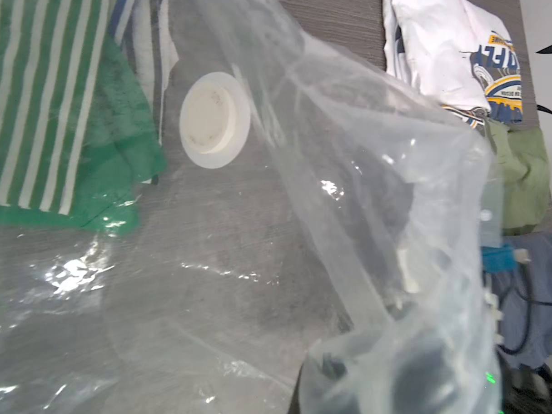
In terms of depth, which comes first from the camera: pixel (171, 306) or pixel (282, 264)? Answer in a sentence.
=> It looks like pixel (171, 306) is nearer.
What's the depth to pixel (227, 174)? Tell me briefly.
=> 27.5 cm.
Which one's nearer, pixel (213, 334) or pixel (316, 30)? Answer in a sentence.
=> Pixel (213, 334) is nearer the lens.
